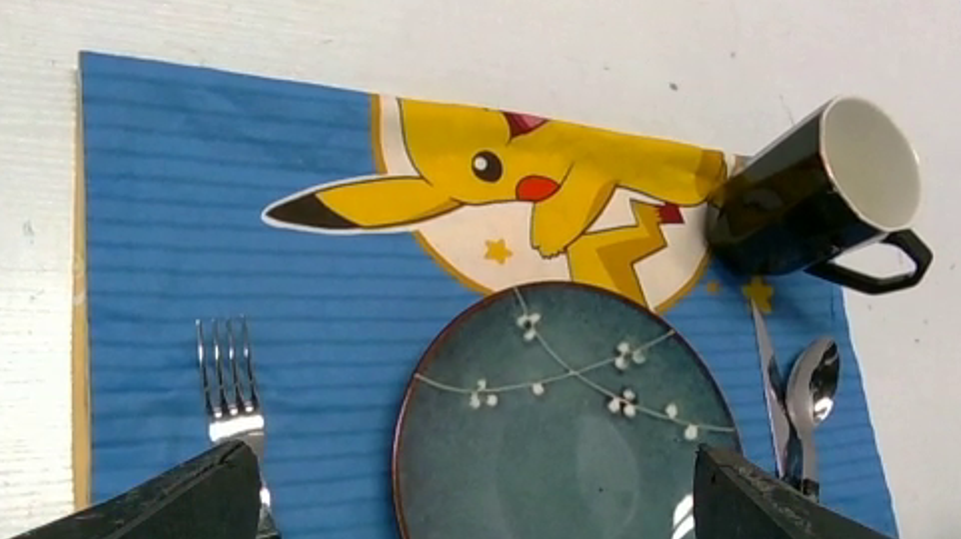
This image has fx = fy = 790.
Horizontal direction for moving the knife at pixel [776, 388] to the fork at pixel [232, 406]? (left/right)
left
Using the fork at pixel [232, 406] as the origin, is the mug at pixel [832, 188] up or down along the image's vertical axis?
up
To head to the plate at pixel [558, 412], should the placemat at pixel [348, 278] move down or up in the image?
down
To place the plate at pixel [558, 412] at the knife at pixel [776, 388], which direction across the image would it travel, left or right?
right
